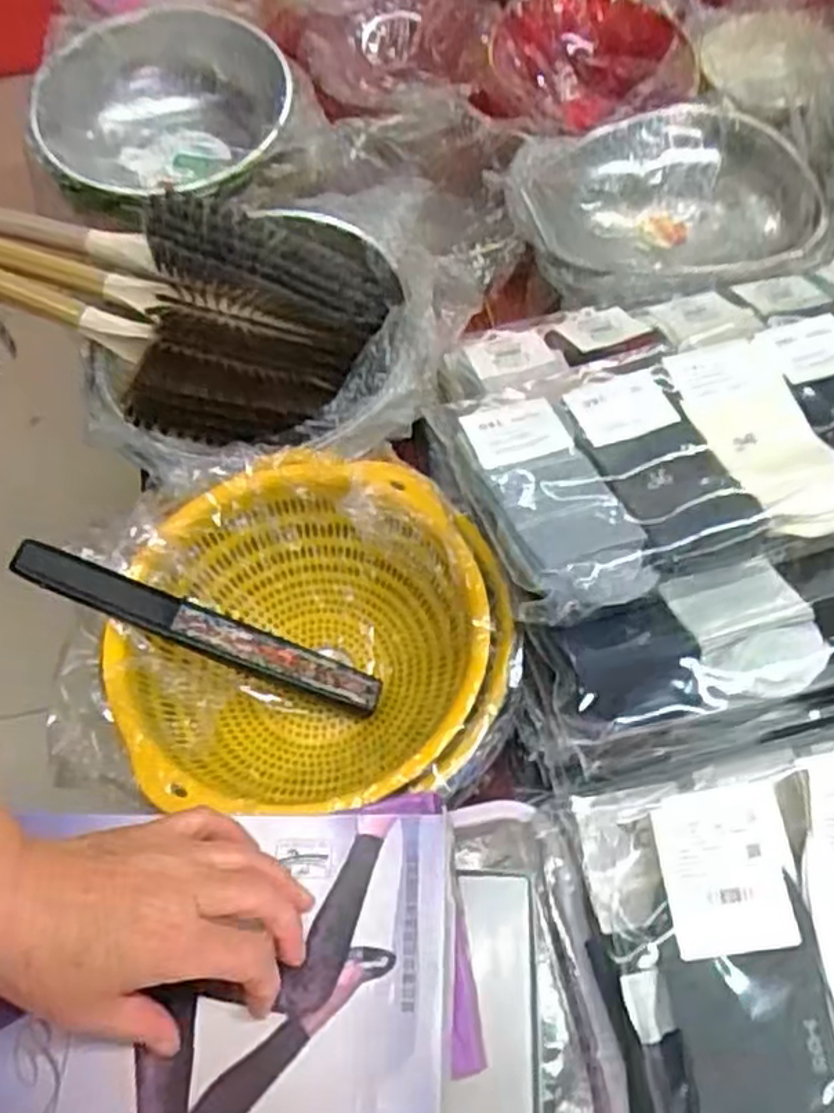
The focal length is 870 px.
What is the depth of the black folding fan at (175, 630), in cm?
60.7
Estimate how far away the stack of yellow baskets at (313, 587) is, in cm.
63.0
